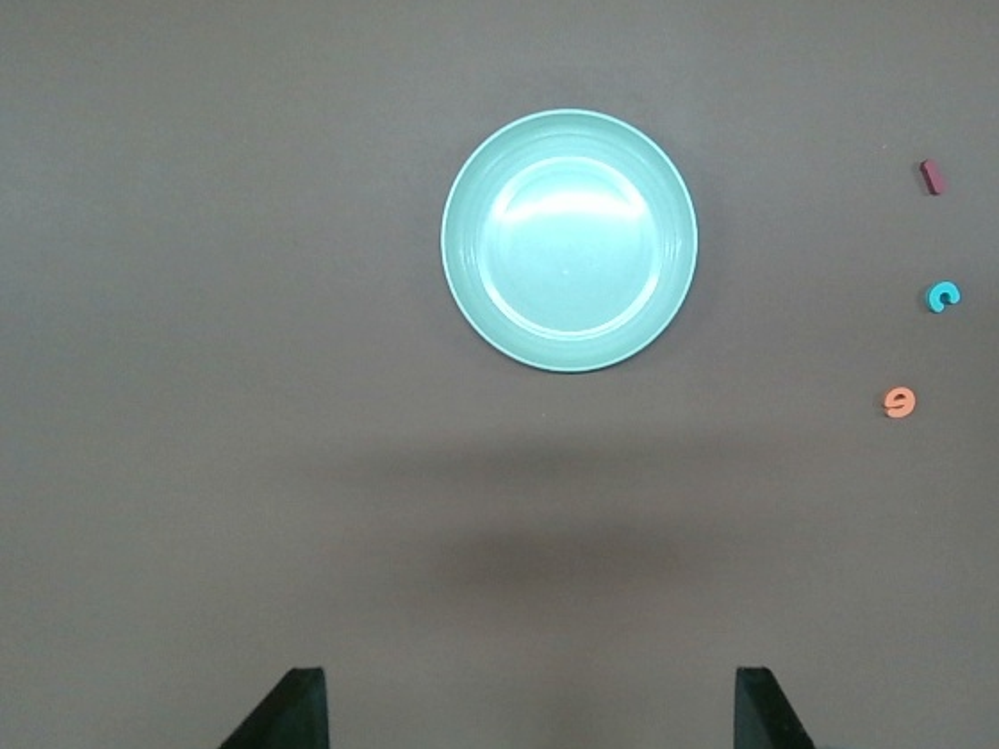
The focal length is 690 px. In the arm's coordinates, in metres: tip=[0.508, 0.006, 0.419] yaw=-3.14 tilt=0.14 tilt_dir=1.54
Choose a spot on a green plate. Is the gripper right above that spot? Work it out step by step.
Green plate: pixel (568, 238)
Where the gripper would land: (566, 383)
Offset right in the image ≈ 0.004 m
Offset up in the image ≈ 0.117 m
Image right, in the arm's axes = (cos(yaw), sin(yaw)) = (cos(-3.14), sin(-3.14)) = (-1.000, -0.002)
Image up, in the arm's axes = (-sin(yaw), cos(yaw)) = (0.002, -1.000)
Move = offset right * image right + offset up * image up = 0.004 * (-1.000, -0.002) + 0.117 * (0.002, -1.000) = (-0.004, -0.117) m
New position = tip + move = (0.508, 0.006) + (-0.004, -0.117) = (0.504, -0.111) m
Distance to move = sqrt((-0.004)^2 + (-0.117)^2) = 0.117 m
Lined up (within 0.02 m)? 0.117 >= 0.02, so no
